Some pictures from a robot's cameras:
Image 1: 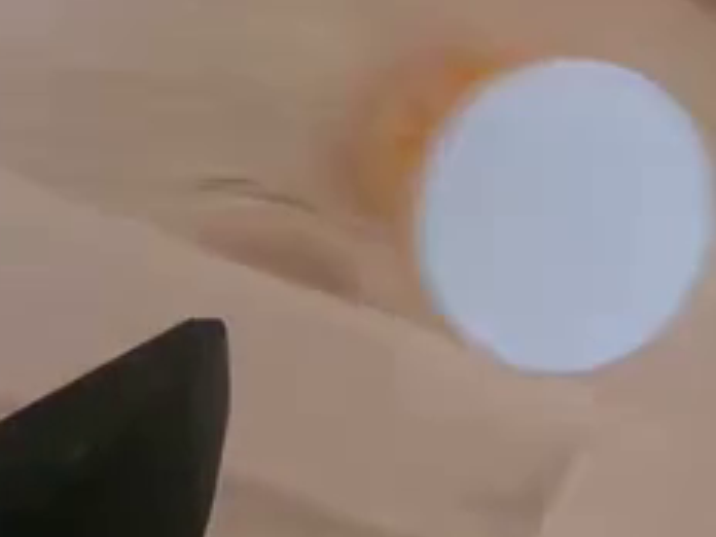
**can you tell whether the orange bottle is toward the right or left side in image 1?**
right

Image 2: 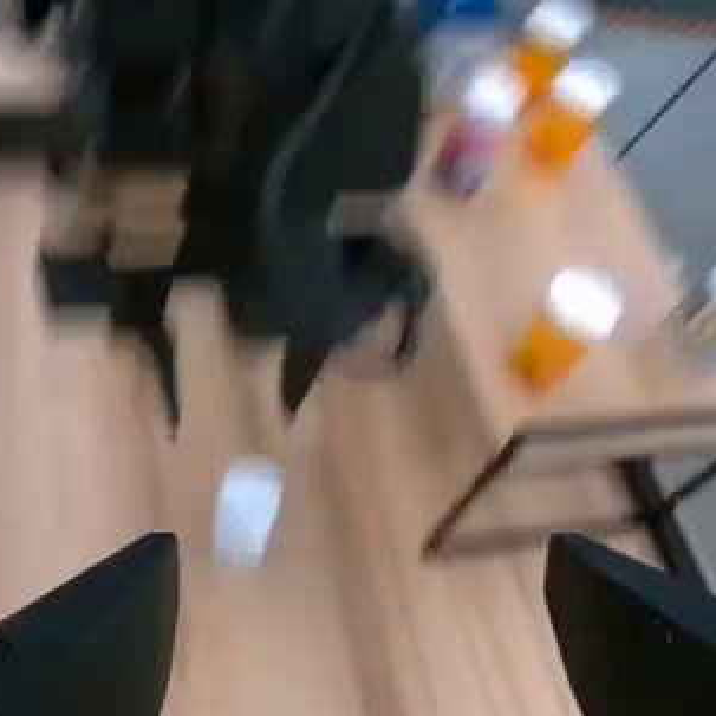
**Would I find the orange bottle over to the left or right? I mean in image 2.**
right

